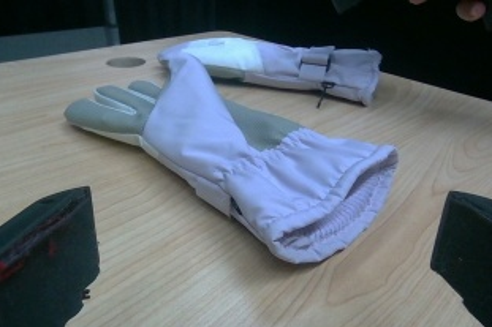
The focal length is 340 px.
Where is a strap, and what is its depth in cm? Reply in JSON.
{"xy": [315, 60], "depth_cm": 35.2}
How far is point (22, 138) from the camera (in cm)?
26.8
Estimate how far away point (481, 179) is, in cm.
24.9
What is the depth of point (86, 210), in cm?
8.2
